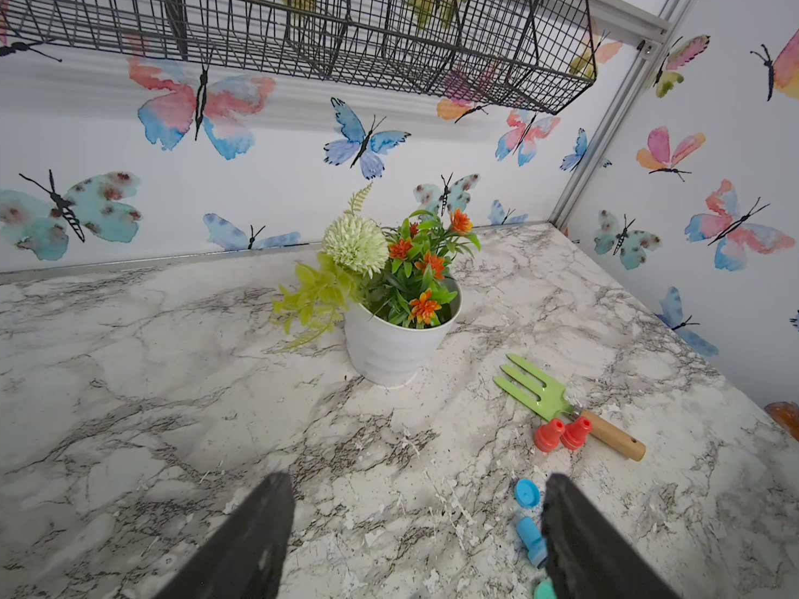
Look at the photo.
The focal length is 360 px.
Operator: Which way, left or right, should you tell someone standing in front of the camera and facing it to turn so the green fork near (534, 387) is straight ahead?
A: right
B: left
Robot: B
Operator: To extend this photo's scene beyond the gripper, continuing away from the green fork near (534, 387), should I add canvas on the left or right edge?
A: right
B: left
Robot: B
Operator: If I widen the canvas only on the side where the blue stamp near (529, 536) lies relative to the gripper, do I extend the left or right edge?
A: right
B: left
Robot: A
